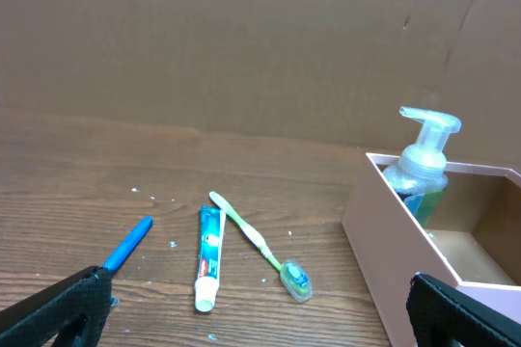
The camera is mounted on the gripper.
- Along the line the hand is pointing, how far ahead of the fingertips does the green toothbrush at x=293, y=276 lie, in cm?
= 15.4
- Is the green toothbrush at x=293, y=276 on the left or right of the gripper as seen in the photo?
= right
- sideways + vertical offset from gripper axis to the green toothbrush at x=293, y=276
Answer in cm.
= right: 3.4, down: 14.6
